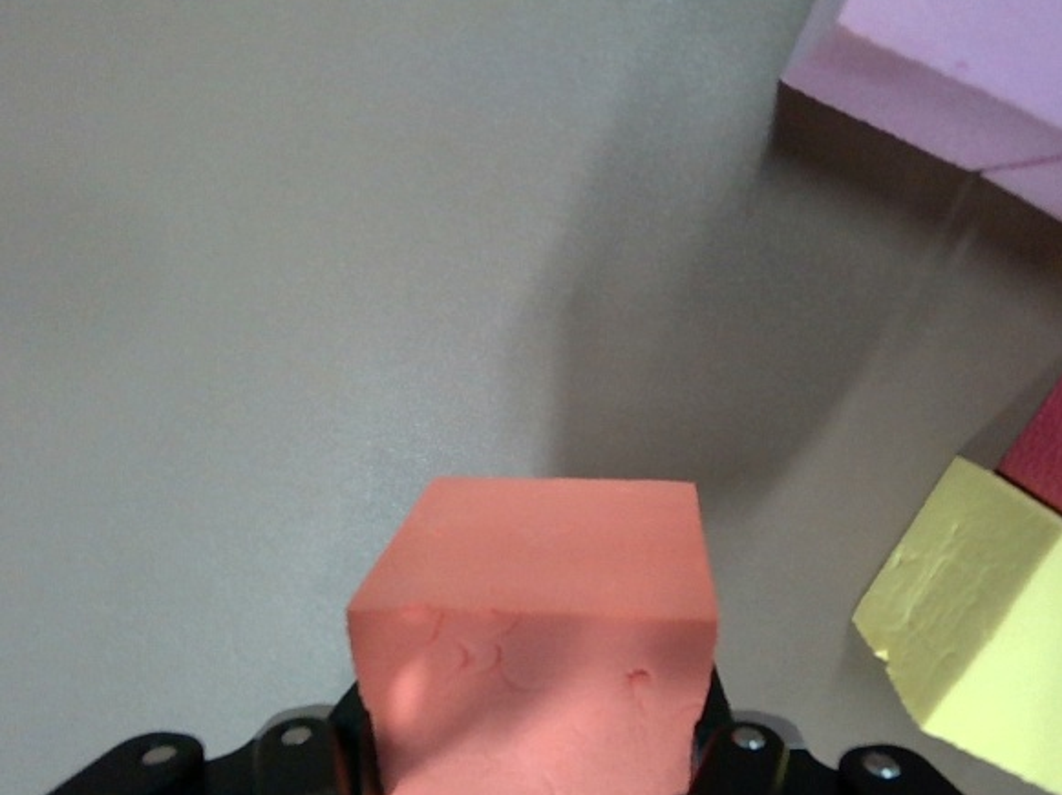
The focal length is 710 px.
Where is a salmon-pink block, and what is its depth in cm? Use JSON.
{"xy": [534, 614], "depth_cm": 11.7}
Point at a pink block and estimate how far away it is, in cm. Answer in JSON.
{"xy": [993, 72], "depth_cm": 13.8}
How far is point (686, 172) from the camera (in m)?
0.200
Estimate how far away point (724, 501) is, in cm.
22.6
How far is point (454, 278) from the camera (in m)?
0.212
